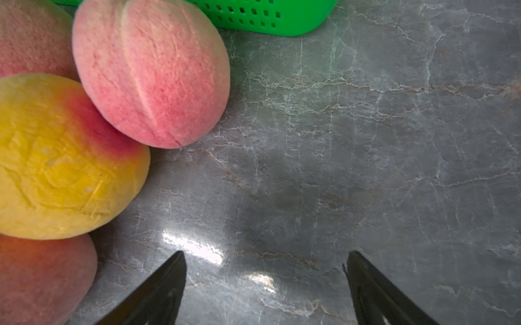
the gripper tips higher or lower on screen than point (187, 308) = higher
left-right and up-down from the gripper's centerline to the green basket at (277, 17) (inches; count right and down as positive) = (+0.3, -4.4)
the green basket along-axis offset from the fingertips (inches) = 3.1
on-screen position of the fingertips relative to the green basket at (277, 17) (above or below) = below
